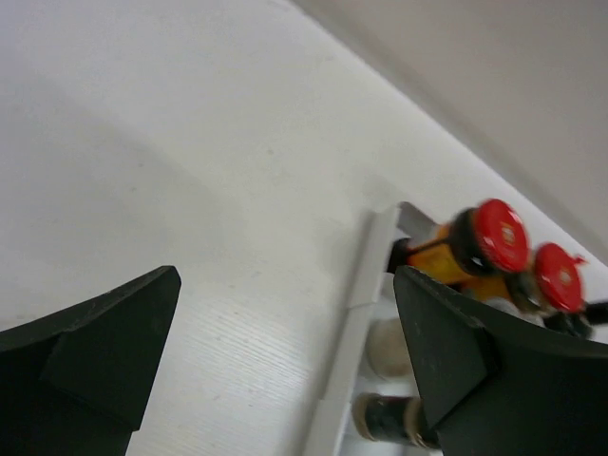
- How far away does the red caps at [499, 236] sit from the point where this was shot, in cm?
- About 31.0 cm
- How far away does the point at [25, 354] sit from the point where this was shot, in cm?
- About 6.6 cm
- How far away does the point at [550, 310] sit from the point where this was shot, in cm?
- About 34.1 cm
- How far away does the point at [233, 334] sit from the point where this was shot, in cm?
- About 31.3 cm
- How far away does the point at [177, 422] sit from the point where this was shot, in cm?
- About 27.1 cm
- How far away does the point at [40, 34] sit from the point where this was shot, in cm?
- About 32.0 cm
